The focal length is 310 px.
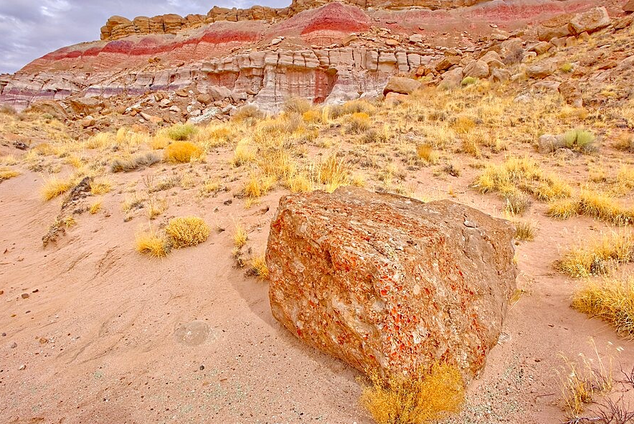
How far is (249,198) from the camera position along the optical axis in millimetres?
5114

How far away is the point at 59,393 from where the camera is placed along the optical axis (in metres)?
2.22

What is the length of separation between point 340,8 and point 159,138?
94.7 feet

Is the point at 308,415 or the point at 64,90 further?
the point at 64,90

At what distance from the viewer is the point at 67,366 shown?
2476 mm

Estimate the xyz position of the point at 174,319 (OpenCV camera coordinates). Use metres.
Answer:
(-1.37, 1.03, 2.95)

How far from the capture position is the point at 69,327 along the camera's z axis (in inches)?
116

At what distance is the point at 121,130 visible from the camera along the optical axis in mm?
12670

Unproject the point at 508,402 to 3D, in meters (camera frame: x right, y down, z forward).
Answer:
(1.18, 1.17, 1.97)

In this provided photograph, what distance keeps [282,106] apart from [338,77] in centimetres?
506

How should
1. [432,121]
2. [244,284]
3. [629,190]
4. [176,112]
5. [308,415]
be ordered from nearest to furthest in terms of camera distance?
[308,415] < [244,284] < [629,190] < [432,121] < [176,112]

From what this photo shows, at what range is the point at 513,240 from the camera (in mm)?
4022

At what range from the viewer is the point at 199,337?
8.86 ft

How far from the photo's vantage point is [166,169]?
7.18m

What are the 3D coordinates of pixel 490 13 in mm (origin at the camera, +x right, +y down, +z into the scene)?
(17673, -20208, 31542)

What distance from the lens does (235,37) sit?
108 feet

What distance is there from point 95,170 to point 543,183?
988 centimetres

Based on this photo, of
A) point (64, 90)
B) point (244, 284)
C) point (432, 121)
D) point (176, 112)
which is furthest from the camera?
point (64, 90)

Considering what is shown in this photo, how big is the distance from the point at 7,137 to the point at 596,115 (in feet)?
75.6

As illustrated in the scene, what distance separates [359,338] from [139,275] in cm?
292

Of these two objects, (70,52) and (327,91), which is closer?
(327,91)

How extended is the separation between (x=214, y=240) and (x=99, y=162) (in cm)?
644
